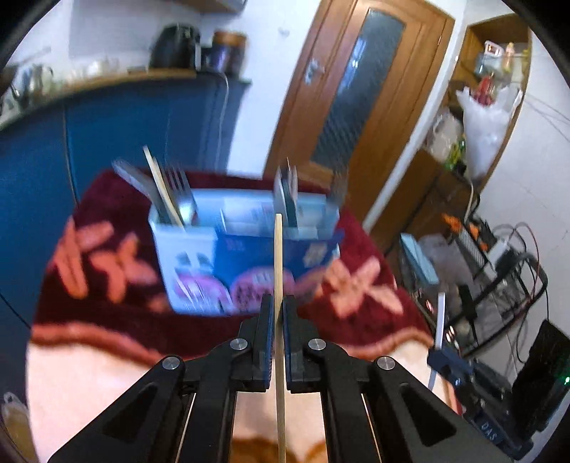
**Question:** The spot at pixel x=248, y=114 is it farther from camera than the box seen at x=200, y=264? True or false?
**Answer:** True

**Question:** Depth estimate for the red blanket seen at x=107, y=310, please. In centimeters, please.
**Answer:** The camera is 18.6 centimeters from the red blanket seen at x=107, y=310.

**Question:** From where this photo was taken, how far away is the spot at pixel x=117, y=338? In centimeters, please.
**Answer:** Somewhere near 16.9 centimeters.

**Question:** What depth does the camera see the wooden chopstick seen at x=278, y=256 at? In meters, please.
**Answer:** 0.137 meters from the camera.

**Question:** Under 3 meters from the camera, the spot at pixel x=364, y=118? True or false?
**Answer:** True

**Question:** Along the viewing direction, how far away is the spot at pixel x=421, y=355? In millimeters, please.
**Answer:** 256 millimeters, roughly.

